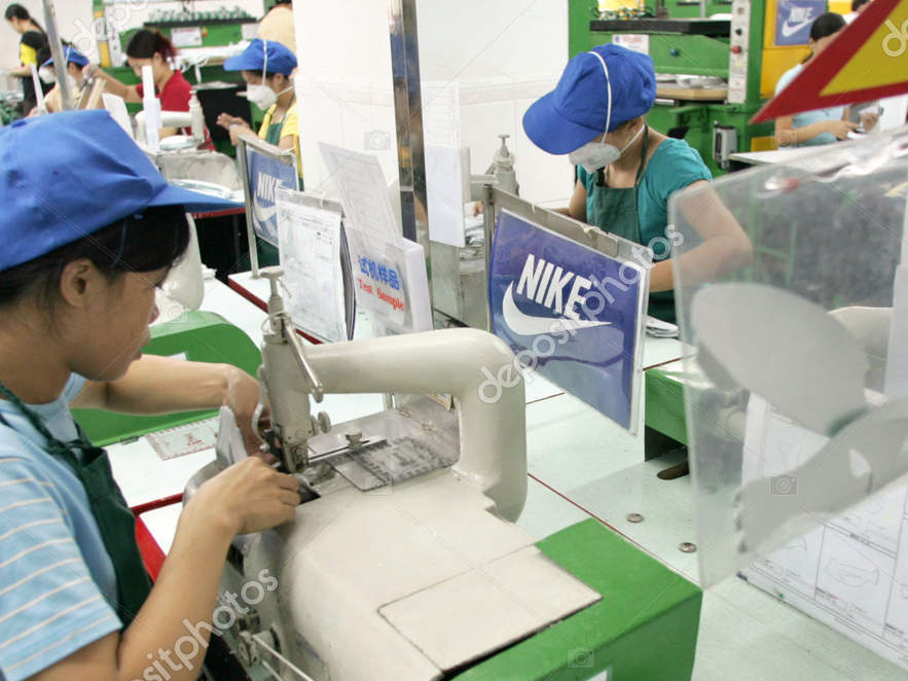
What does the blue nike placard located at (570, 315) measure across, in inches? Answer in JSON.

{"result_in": 11.1}

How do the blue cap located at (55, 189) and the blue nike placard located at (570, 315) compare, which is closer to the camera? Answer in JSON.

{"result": "blue cap"}

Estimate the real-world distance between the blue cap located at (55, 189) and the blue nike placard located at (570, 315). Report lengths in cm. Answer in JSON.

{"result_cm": 80.2}

